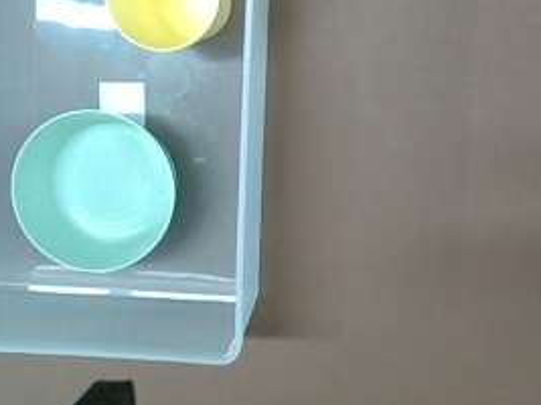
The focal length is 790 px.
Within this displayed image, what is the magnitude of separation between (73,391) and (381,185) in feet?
0.988

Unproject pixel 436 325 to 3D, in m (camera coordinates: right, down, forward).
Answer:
(0.132, 0.098, 0.622)

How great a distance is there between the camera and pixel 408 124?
0.601 metres

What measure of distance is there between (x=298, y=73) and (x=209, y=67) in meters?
0.069

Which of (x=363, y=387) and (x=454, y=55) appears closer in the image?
(x=454, y=55)

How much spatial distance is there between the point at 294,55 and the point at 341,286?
0.185 metres

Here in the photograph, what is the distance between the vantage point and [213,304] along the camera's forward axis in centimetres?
64.7

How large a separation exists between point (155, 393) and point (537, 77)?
0.397 metres

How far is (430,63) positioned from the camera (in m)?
0.590

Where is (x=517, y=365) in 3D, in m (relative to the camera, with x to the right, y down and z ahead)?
(0.197, 0.131, 0.616)

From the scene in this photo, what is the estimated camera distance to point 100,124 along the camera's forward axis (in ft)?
2.112

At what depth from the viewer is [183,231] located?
649 millimetres

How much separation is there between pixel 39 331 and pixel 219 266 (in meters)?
0.136

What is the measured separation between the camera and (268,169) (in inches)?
24.71

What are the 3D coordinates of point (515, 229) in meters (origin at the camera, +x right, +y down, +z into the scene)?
(0.191, 0.022, 0.598)

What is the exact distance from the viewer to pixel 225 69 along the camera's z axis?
0.621m

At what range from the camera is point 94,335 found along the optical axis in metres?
0.591

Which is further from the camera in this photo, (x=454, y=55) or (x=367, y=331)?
(x=367, y=331)

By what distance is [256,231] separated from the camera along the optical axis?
0.609 m

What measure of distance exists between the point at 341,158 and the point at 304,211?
0.167ft
